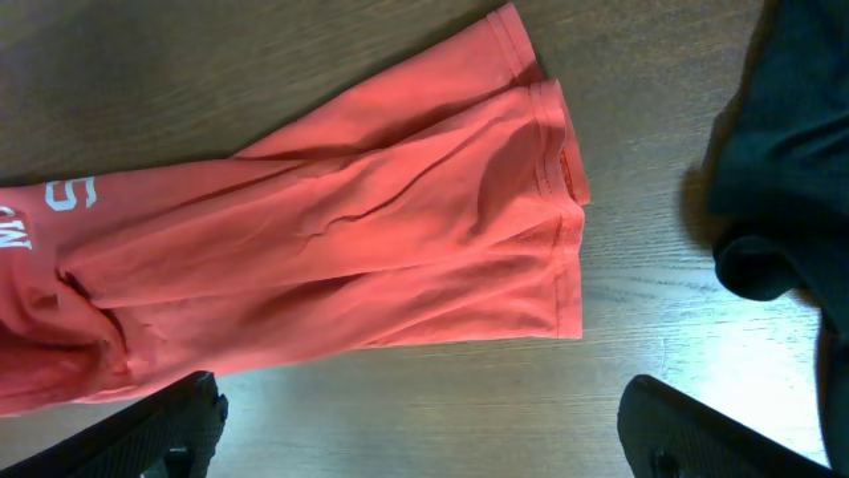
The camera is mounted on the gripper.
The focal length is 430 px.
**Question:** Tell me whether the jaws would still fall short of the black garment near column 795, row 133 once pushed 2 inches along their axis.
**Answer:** Yes.

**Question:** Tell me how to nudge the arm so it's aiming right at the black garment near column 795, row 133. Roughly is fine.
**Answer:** 7 inches right and 1 inch up.

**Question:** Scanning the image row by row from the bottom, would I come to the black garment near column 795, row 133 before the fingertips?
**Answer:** No.

